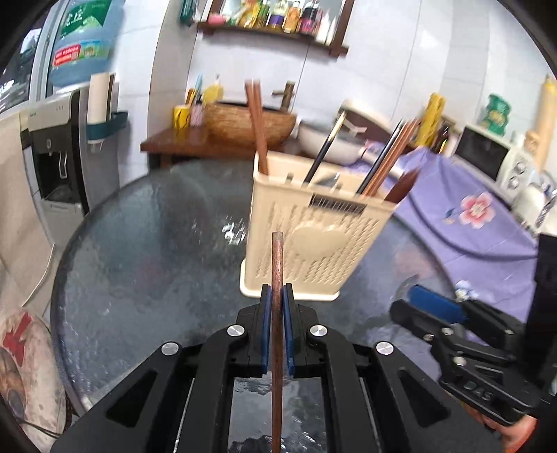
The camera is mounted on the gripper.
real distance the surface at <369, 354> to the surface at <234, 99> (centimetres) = 120
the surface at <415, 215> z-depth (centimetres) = 69
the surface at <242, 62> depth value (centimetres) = 83
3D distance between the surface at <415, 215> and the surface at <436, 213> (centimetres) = 11
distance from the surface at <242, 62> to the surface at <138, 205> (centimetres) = 96
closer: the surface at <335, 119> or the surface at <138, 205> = surface at <138, 205>
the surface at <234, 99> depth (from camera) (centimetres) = 95
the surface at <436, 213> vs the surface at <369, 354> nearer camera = surface at <369, 354>
